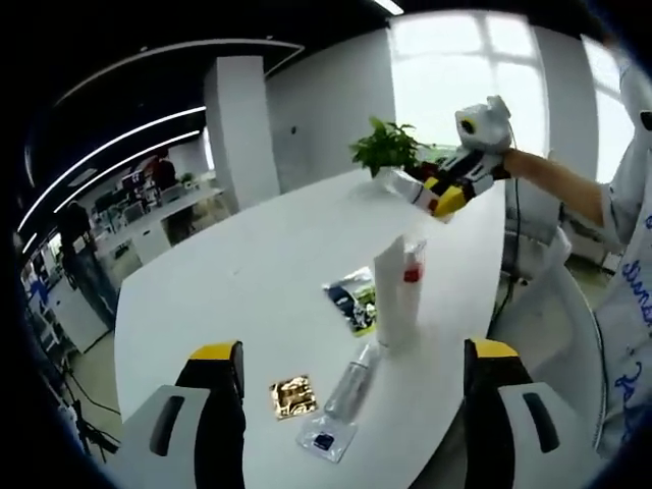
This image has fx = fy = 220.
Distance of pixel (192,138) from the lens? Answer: 377 cm, roughly.
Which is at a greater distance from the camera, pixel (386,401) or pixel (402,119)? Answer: My answer is pixel (402,119).
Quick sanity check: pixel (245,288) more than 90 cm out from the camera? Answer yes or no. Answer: No
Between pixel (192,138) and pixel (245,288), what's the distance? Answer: Somewhere around 569 cm.
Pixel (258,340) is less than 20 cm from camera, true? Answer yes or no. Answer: No
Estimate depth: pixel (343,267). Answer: About 52 cm from the camera.
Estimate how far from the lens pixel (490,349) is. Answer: Its depth is about 8 cm.
